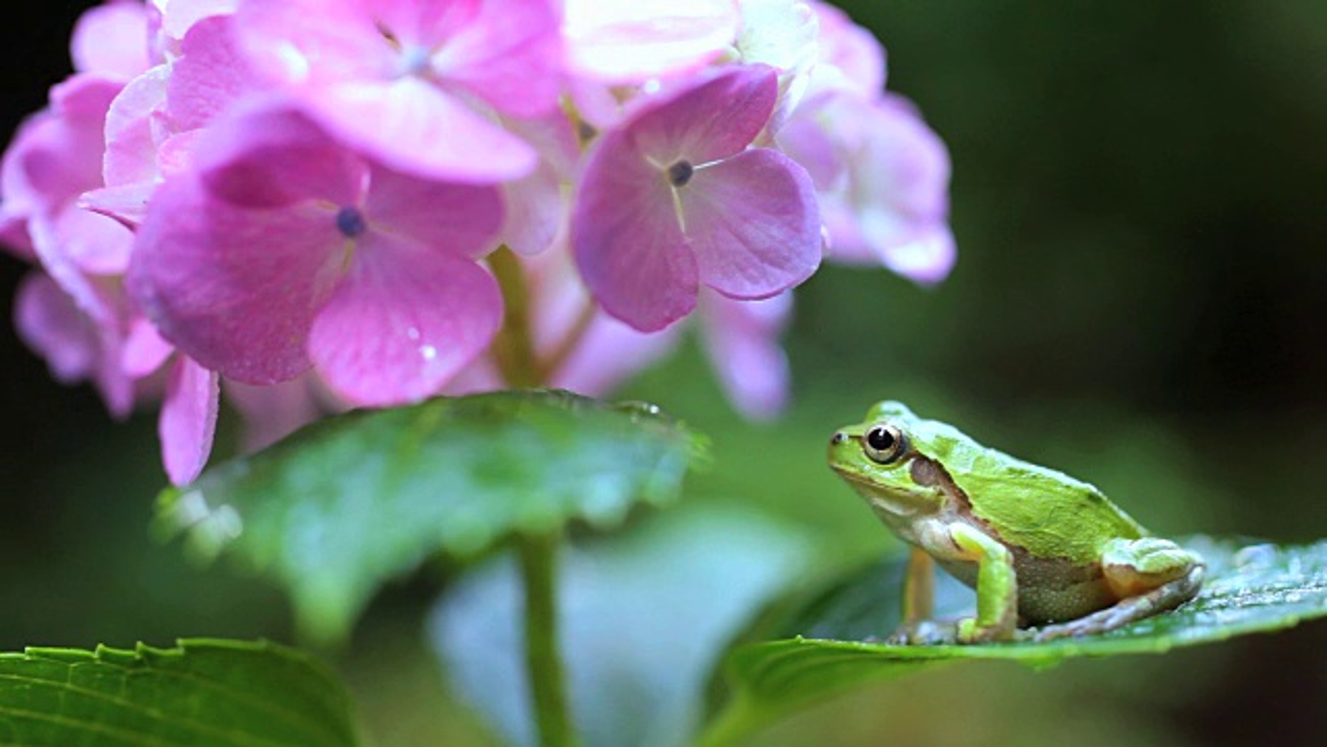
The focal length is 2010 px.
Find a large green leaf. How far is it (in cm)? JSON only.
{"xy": [424, 488], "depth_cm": 18.2}
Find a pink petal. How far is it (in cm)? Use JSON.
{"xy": [421, 131], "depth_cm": 17.5}
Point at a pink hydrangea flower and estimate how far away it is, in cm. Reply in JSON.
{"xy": [316, 264], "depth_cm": 18.9}
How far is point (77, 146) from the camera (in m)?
0.223
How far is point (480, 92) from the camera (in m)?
0.185
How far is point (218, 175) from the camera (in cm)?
17.8
